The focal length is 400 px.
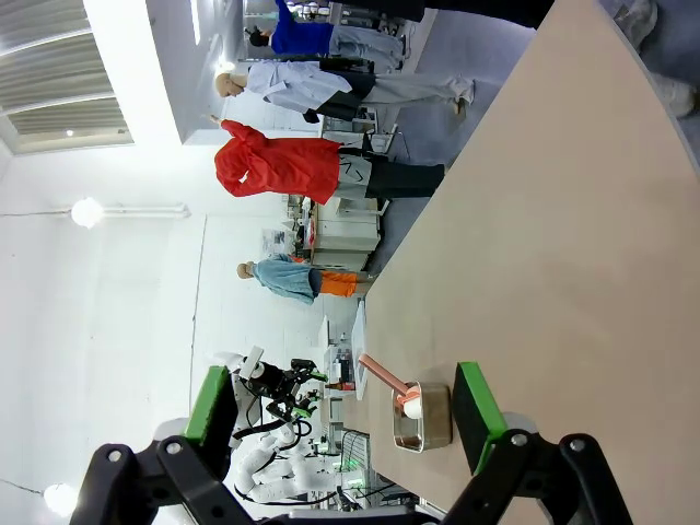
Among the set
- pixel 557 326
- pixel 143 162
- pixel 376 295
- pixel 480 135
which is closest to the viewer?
pixel 557 326

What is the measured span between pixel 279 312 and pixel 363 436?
3103mm

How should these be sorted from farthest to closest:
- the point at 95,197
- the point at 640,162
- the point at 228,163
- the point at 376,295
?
the point at 95,197, the point at 228,163, the point at 376,295, the point at 640,162

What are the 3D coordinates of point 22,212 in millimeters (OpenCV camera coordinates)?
(-4424, -762, 3971)

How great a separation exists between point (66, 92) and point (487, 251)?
4.341 m

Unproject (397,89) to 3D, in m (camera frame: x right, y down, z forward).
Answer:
(0.264, -1.051, 2.143)

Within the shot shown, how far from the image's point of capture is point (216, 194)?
15.337ft

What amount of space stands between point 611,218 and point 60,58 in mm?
4243

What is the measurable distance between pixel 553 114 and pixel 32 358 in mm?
5314

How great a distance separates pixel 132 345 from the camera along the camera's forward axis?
165.08 inches

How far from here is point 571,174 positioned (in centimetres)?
36.0

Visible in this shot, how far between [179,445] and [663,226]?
0.339 metres

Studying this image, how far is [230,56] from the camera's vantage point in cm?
416.0

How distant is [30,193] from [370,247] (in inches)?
182.05

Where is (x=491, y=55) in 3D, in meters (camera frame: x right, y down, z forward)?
(0.806, -1.238, 1.967)

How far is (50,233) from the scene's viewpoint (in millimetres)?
4145

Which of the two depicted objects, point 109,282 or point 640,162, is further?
point 109,282

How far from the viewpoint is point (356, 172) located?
8.467ft

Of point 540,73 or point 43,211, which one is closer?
point 540,73

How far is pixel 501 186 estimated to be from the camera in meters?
0.504

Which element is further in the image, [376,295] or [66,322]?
[66,322]

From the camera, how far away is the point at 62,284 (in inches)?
158.81

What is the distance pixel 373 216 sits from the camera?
509.7 cm
